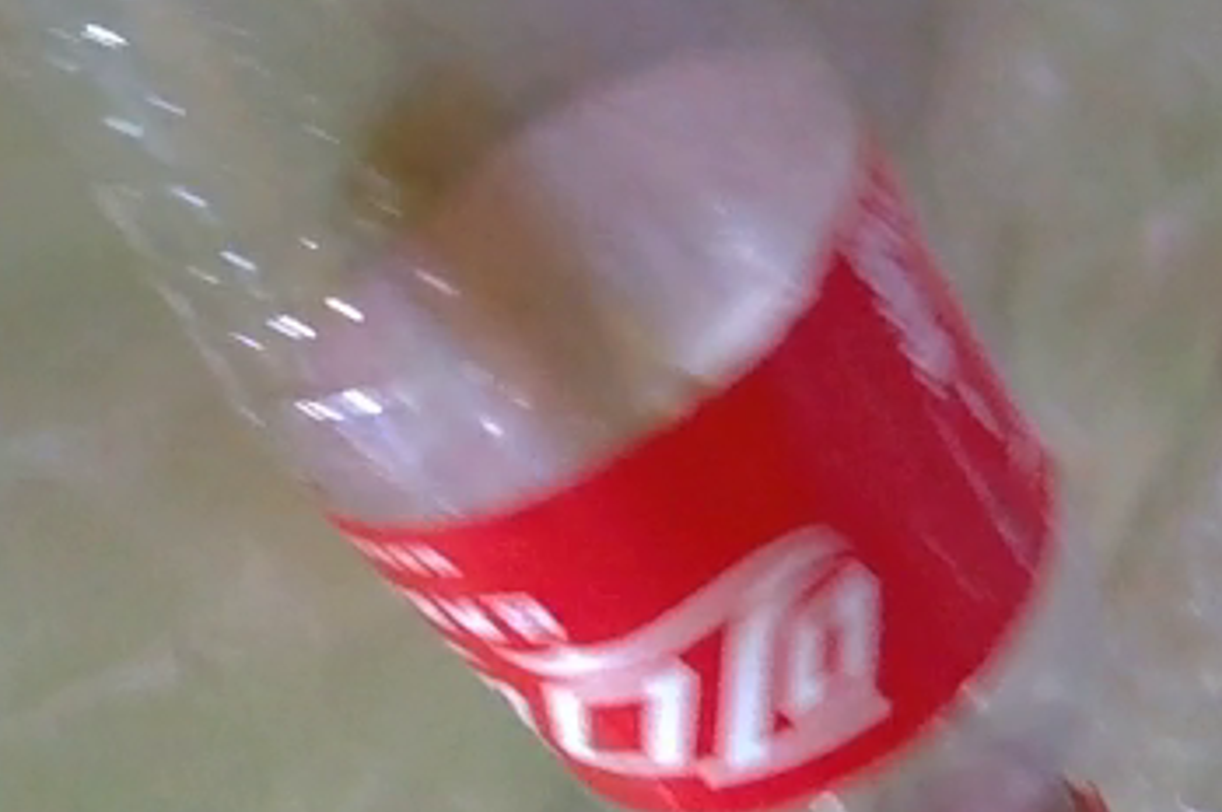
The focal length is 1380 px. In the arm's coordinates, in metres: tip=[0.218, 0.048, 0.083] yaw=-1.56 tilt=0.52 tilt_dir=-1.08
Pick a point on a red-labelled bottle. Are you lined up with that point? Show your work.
Red-labelled bottle: pixel (712, 530)
Going straight down, the gripper lands at: (431, 605)
Error right in the picture ≈ 0.019 m
Error up in the picture ≈ 0.009 m
Picture right, in the arm's axes = (cos(yaw), sin(yaw)) = (cos(-1.56), sin(-1.56)) = (0.011, -1.000)
Picture up, in the arm's axes = (-sin(yaw), cos(yaw)) = (1.000, 0.011)
Move = error right × picture right + error up × picture up = 0.019 × (0.011, -1.000) + 0.009 × (1.000, 0.011) = (0.009, -0.019) m
New position = tip + move = (0.218, 0.048) + (0.009, -0.019) = (0.227, 0.029) m
Length of the move = √(0.009² + (-0.019)²) = 0.021 m
Lined up (within 0.02 m)? 0.021 ≥ 0.02, so no
